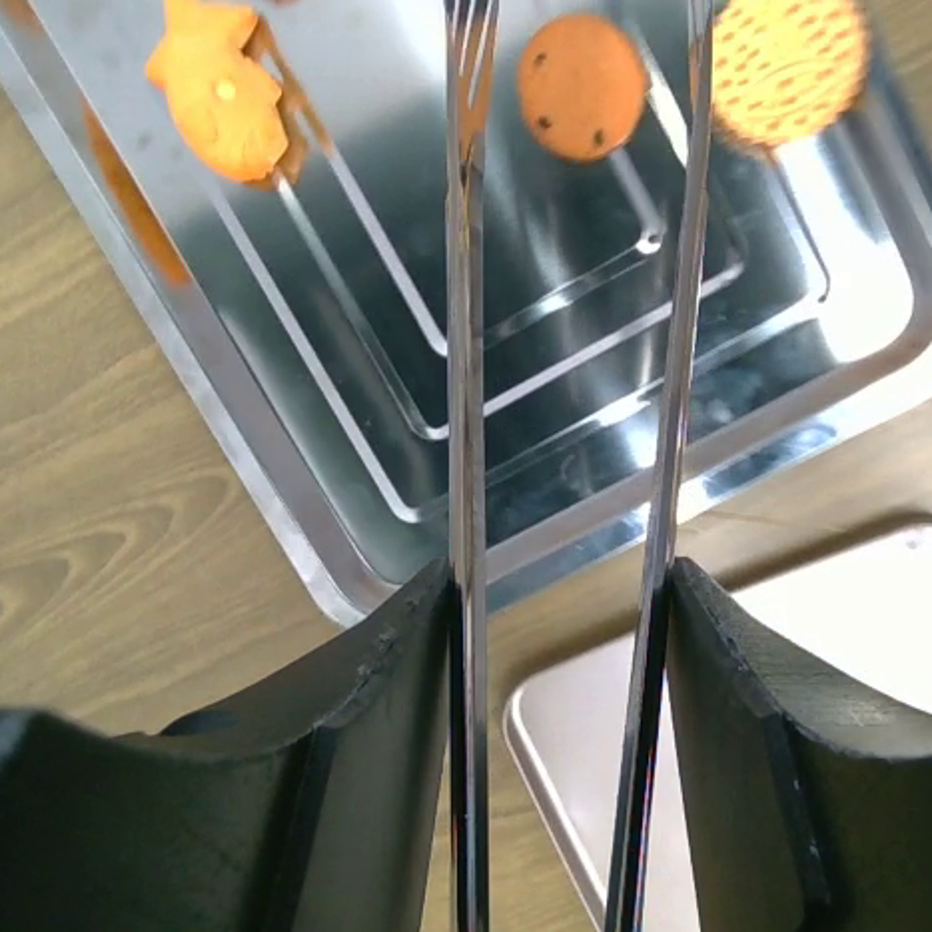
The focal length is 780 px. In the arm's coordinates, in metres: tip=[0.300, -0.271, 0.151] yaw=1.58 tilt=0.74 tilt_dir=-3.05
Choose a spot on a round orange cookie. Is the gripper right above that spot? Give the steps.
Round orange cookie: at (583, 84)
Going straight down, the gripper lands at: (591, 478)
Offset right in the image ≈ -0.002 m
Offset up in the image ≈ 0.132 m
Image right, in the arm's axes = (cos(yaw), sin(yaw)) = (cos(1.58), sin(1.58)) = (-0.009, 1.000)
Image up, in the arm's axes = (-sin(yaw), cos(yaw)) = (-1.000, -0.009)
Move = offset right * image right + offset up * image up = -0.002 * (-0.009, 1.000) + 0.132 * (-1.000, -0.009) = (-0.132, -0.003) m
Goal = tip + move = (0.300, -0.271) + (-0.132, -0.003) = (0.168, -0.274) m
Length of the move = sqrt((-0.132)^2 + (-0.003)^2) = 0.132 m
Lined up (within 0.02 m)? 0.132 >= 0.02, so no
